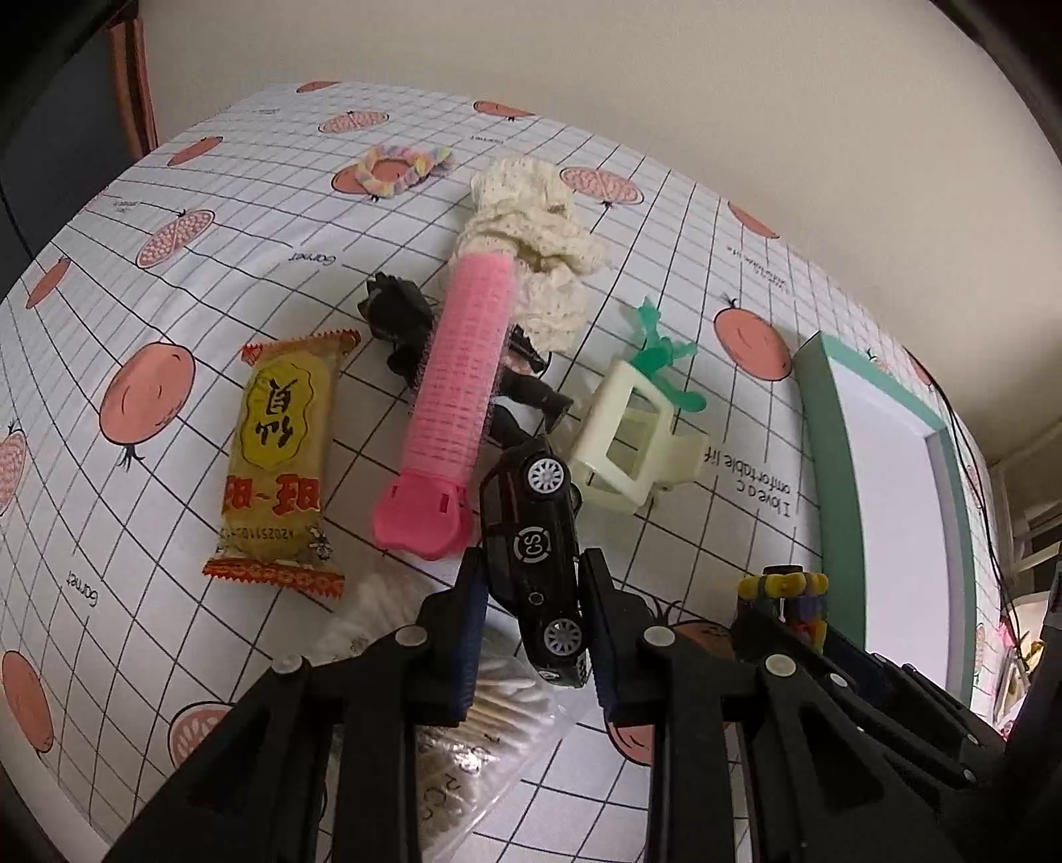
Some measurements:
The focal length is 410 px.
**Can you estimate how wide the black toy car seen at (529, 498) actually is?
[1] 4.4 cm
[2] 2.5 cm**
[2]

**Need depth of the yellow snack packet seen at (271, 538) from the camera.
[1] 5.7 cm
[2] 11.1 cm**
[2]

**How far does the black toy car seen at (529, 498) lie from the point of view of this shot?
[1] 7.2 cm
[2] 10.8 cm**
[2]

